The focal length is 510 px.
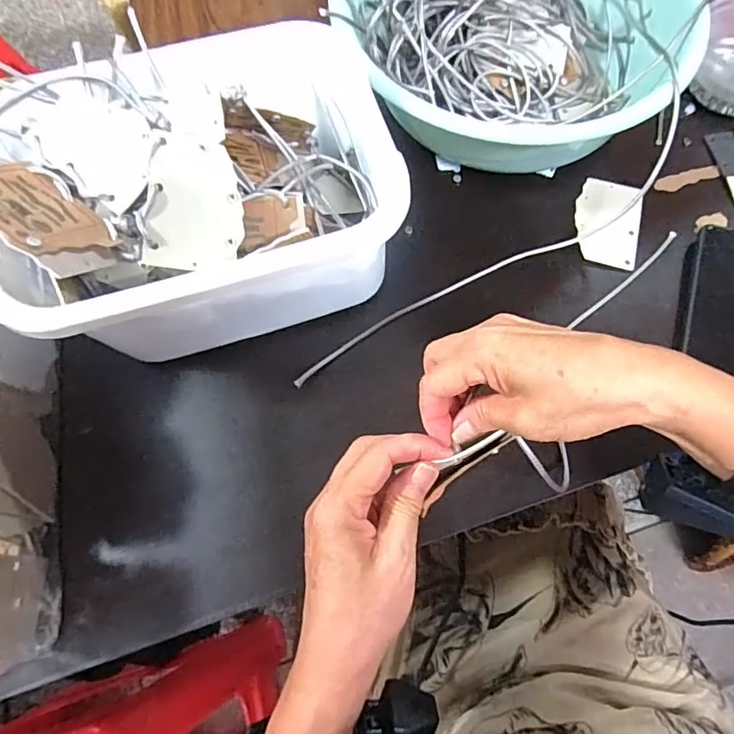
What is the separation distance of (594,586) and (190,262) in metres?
0.426

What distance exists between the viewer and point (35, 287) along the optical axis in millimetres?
347

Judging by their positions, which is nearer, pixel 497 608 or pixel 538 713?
pixel 538 713

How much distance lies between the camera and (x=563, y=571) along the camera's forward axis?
1.515 ft

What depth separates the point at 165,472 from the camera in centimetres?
39.5

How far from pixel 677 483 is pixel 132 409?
37.9 cm

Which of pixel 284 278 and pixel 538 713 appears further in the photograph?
pixel 538 713

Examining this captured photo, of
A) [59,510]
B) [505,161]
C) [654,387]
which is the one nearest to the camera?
[654,387]

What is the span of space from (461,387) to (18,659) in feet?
1.041

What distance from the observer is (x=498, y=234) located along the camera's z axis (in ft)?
1.433

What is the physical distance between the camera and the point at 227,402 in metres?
0.407

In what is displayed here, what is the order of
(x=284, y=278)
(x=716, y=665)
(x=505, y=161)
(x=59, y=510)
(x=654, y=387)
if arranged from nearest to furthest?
1. (x=654, y=387)
2. (x=284, y=278)
3. (x=59, y=510)
4. (x=505, y=161)
5. (x=716, y=665)

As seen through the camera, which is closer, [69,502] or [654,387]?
[654,387]

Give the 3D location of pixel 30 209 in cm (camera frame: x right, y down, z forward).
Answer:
(-19.2, -9.3, 32.3)

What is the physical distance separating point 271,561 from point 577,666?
0.285 meters

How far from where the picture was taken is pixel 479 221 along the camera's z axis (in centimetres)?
44.3

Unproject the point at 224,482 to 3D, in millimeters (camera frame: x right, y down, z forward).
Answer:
(-98, 82, 388)

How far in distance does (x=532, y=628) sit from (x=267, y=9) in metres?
0.714

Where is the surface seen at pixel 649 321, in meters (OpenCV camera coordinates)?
(0.232, -0.037, 0.392)

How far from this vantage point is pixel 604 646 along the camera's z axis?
43.7 centimetres

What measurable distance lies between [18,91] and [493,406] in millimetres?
371

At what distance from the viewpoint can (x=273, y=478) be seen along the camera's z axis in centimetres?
38.9

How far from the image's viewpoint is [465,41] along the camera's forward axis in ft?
1.463
